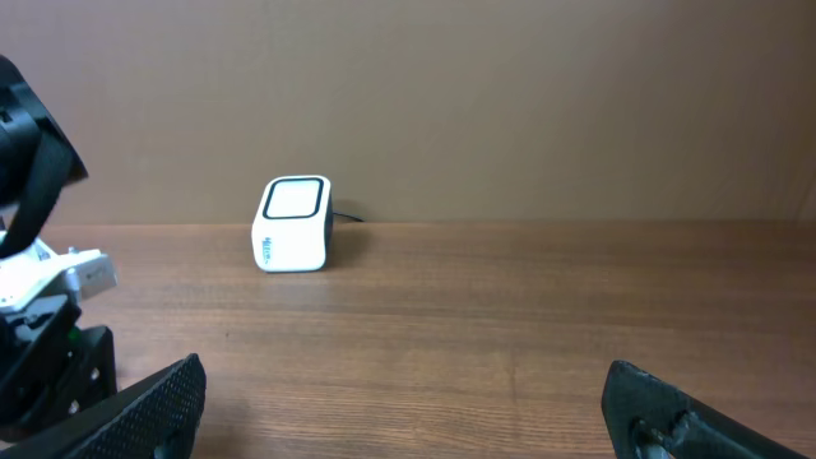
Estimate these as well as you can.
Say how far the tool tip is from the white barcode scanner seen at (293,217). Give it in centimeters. Approx. 44 centimeters
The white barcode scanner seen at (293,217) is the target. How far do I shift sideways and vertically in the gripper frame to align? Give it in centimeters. Left by 14 centimeters and down by 13 centimeters
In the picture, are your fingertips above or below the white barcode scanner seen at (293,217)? Below
